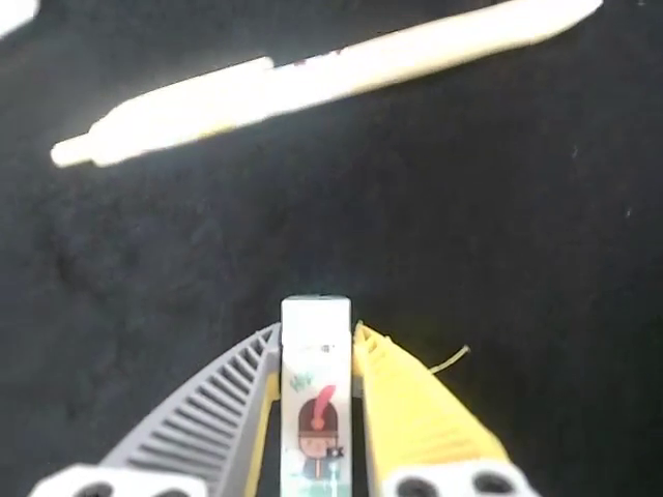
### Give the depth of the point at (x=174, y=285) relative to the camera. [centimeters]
It's about 20.1 cm away.

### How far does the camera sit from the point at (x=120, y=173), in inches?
About 7.9 in from the camera.

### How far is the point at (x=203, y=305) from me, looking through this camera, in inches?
Around 7.9 in.

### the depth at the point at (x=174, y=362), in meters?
0.202 m from the camera.

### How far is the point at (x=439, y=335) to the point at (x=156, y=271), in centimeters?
I get 12.2 cm.

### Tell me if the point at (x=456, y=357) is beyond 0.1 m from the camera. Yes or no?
yes

